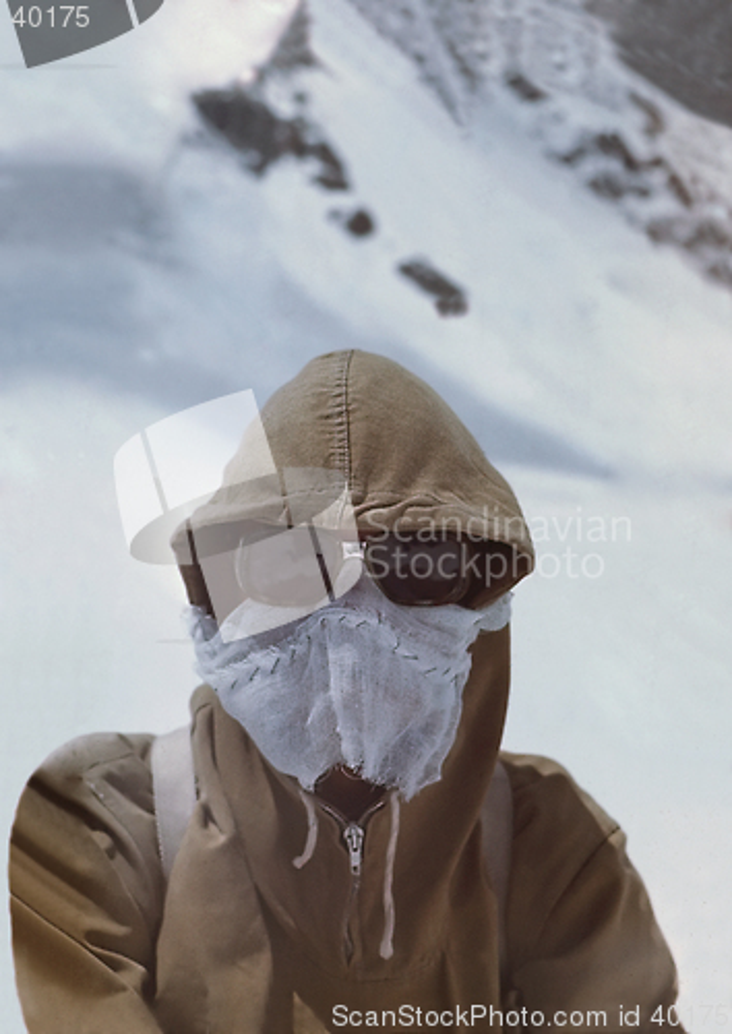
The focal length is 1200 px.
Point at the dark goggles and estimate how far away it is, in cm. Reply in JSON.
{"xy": [383, 561], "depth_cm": 80.8}
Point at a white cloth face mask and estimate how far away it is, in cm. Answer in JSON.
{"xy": [350, 683], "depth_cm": 76.9}
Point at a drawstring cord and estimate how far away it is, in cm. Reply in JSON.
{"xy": [389, 882], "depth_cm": 84.2}
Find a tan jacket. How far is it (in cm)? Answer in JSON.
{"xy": [259, 819], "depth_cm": 84.5}
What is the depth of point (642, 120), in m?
1.020
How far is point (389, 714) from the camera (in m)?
0.778
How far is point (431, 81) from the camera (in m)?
1.000
